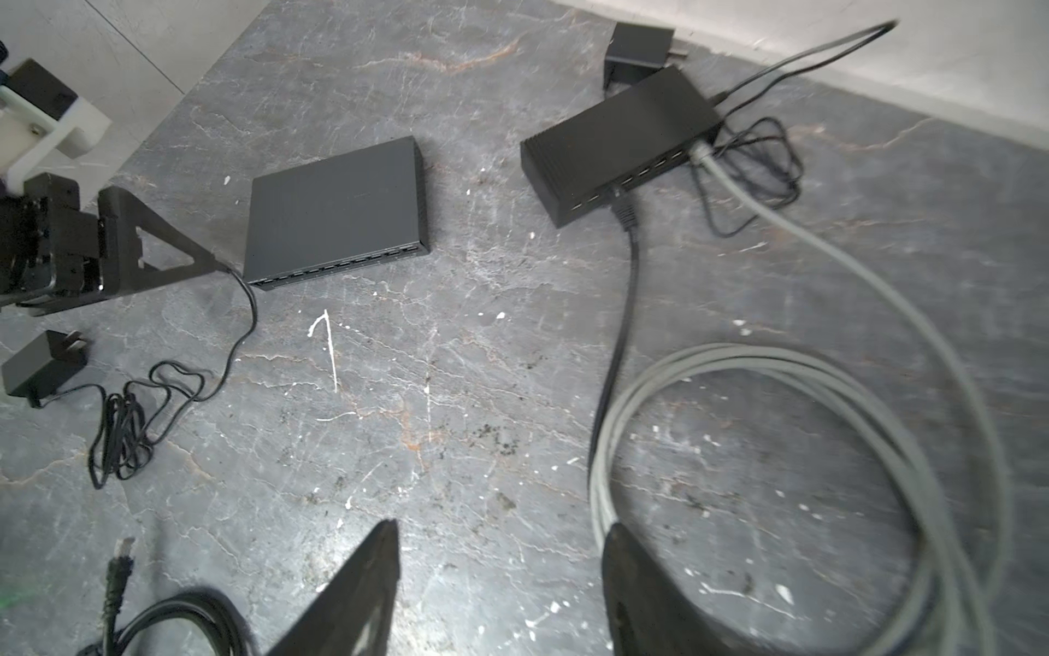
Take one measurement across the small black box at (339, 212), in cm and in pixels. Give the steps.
Physical span ≈ 16.2 cm
Edge pixels: (248, 233), (425, 193)
Apparent span = √((425 - 248)² + (233 - 193)²) = 181 px
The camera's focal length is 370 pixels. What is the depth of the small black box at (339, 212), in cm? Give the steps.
Distance = focal length · physical span / apparent span = 370 · 16.2 / 181 = 33.1 cm
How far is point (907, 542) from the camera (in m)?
0.208
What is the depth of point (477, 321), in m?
0.292
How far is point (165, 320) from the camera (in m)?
0.348
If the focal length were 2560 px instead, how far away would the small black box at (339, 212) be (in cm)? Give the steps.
Distance = focal length · physical span / apparent span = 2560 · 16.2 / 181 = 229.1 cm
